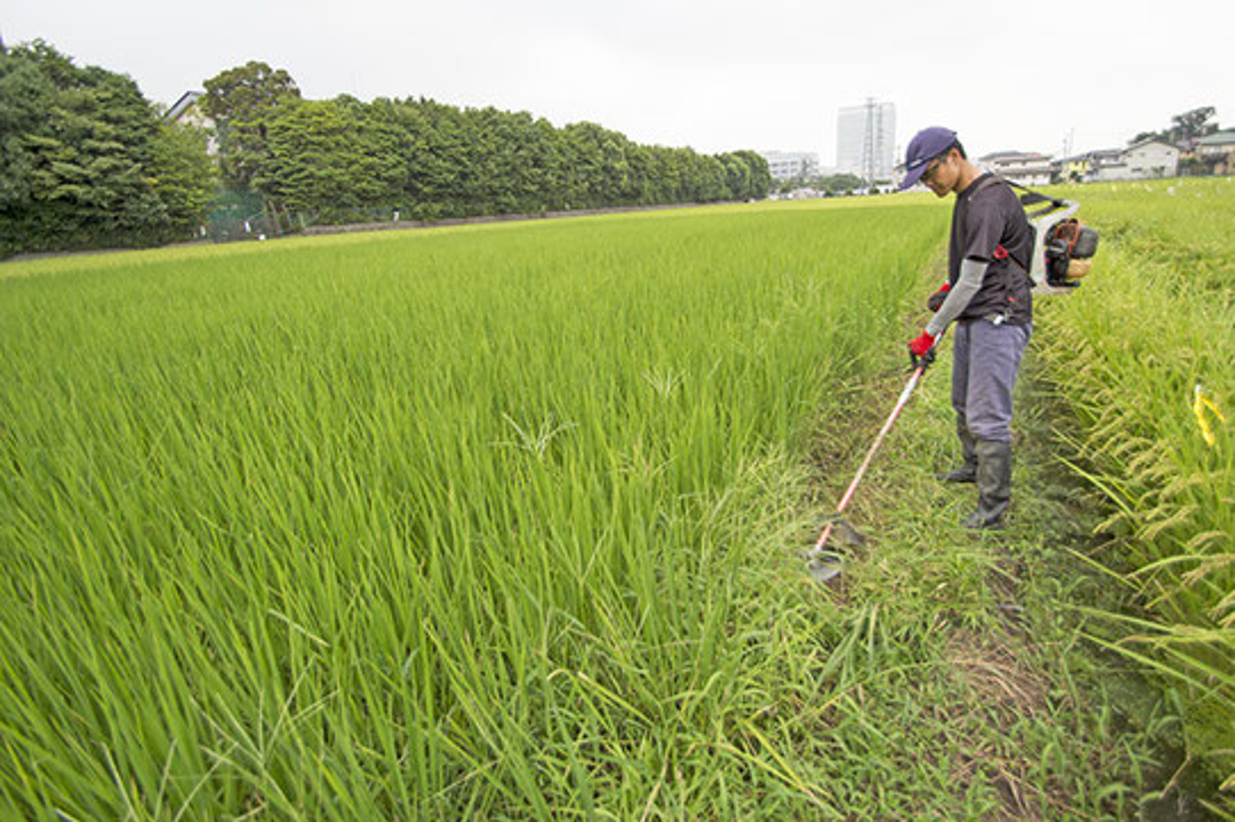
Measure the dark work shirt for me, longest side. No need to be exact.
Probably 2 feet.
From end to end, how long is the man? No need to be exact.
Maybe 6 feet.
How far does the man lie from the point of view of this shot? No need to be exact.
It's 10 feet away.
